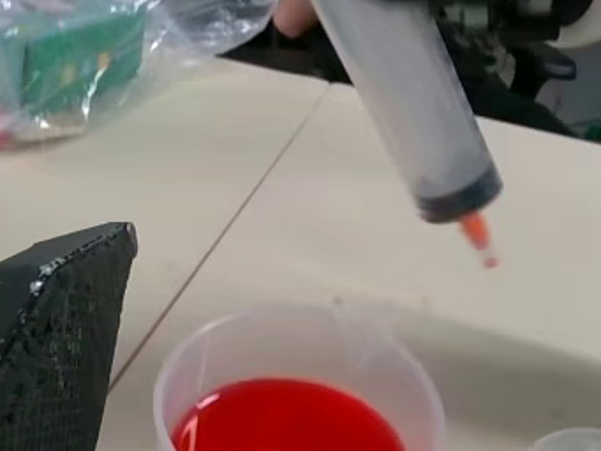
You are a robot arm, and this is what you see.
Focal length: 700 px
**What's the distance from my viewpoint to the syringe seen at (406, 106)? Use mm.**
274 mm

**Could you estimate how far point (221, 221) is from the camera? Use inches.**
19.6 in

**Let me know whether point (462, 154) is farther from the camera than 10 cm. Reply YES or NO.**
YES

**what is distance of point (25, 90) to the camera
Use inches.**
20.6 in

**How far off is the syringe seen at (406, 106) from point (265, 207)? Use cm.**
25.8 cm

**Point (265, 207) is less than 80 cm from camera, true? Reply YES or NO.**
YES

